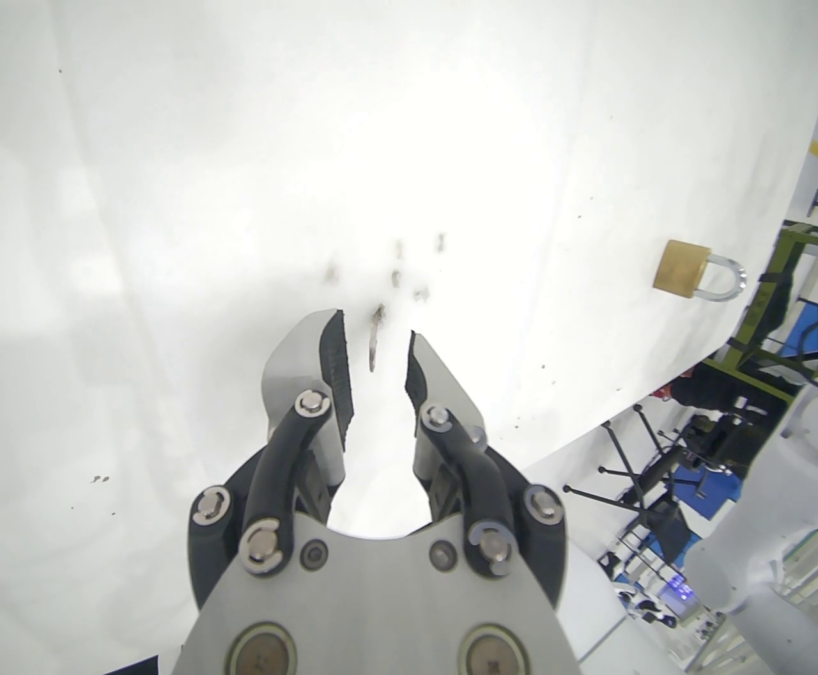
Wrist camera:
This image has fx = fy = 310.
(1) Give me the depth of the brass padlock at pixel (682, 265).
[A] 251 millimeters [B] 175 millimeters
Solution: A
